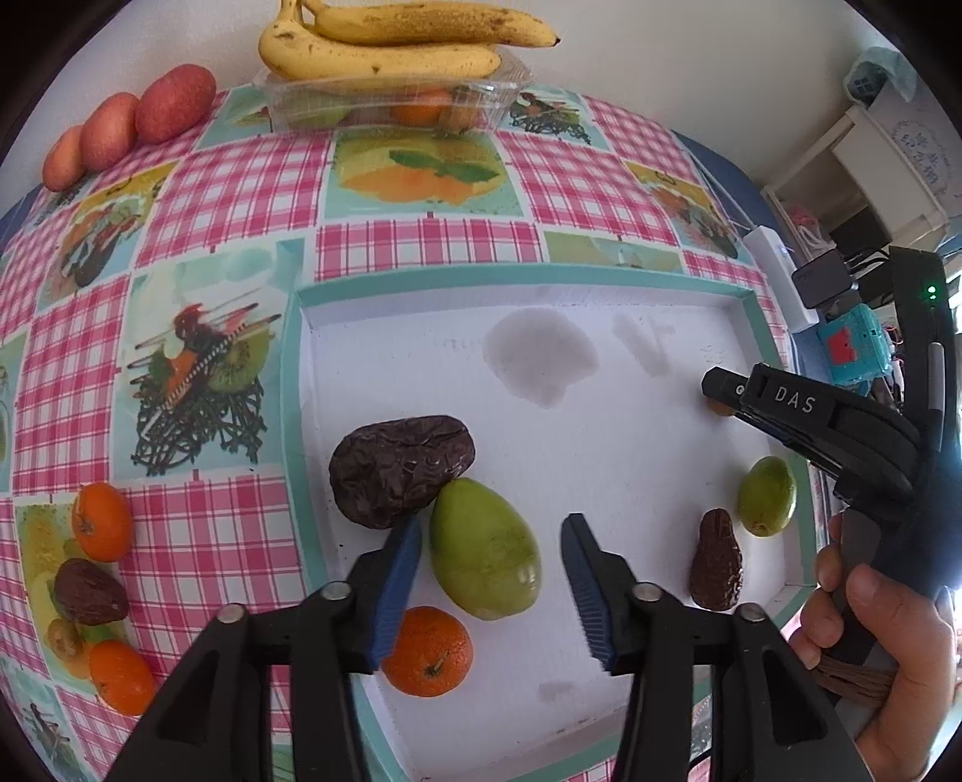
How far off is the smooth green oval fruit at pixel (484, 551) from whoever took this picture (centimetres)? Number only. 10.8
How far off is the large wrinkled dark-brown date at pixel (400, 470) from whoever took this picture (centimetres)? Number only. 11.5
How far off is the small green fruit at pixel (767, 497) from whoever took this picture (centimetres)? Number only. 16.3
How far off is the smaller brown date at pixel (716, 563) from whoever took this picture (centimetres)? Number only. 14.8
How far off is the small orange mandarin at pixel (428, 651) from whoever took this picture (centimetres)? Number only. 10.5
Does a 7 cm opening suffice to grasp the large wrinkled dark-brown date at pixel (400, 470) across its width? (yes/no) Yes.
